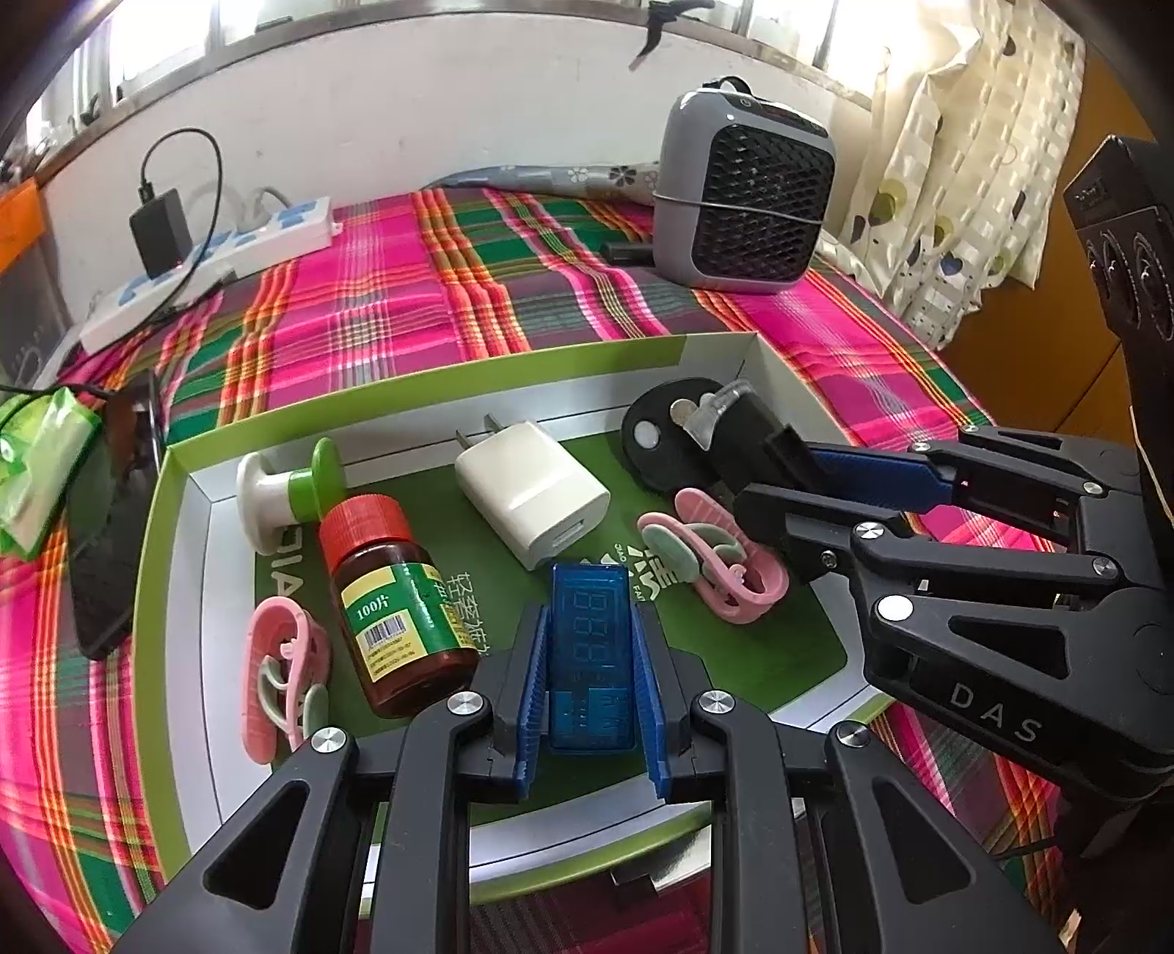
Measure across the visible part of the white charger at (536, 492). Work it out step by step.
True size ≈ 4.3 cm
Opposite edges: (490, 435), (575, 541)
Apparent size = √((575 - 490)² + (541 - 435)²) = 136 px
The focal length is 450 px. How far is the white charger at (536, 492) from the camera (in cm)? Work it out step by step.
Depth = focal length · true size / apparent size = 450 · 4.3 / 136 = 14.2 cm
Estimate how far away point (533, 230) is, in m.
0.291
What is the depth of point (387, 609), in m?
0.096
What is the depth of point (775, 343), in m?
0.236
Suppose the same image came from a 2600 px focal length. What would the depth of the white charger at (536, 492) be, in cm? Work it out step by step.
Depth = focal length · true size / apparent size = 2600 · 4.3 / 136 = 82.2 cm
